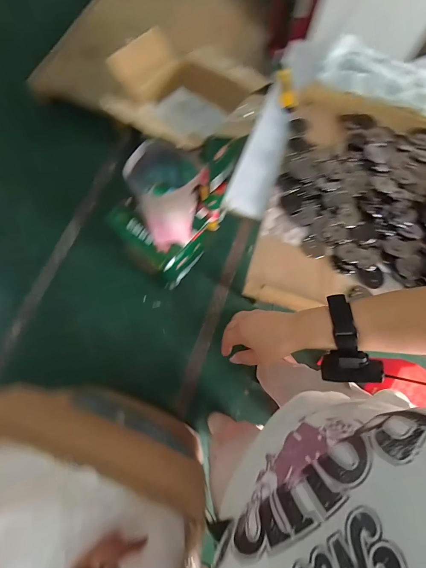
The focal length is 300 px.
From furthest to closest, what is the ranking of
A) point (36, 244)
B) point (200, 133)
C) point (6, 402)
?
point (36, 244), point (200, 133), point (6, 402)

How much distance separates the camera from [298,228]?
26.82 inches

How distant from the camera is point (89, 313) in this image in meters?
1.271

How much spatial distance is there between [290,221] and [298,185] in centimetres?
9.8

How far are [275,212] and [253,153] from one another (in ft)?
0.576

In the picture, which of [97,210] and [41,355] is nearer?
[41,355]

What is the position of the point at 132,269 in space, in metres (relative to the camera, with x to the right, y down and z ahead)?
(-0.357, -0.065, 1.326)

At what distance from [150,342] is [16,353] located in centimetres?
52.8

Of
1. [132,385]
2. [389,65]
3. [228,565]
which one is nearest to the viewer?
[228,565]

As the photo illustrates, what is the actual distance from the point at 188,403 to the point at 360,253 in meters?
0.881

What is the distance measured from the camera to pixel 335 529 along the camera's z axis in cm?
18.5

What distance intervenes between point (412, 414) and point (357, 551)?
0.307 ft

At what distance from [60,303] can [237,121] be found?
986 mm

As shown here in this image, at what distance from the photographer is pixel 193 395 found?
121.9 centimetres

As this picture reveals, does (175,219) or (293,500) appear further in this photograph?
(175,219)

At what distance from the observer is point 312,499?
203 millimetres

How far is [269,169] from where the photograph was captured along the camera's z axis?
72.8 centimetres

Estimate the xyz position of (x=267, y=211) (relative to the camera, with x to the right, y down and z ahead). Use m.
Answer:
(0.125, -0.168, 0.692)

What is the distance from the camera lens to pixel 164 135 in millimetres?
815

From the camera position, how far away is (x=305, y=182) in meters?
0.708

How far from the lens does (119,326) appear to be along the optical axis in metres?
1.266

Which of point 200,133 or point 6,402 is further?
point 200,133

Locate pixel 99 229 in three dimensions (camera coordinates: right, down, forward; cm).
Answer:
(-49.5, -23.6, 131.3)
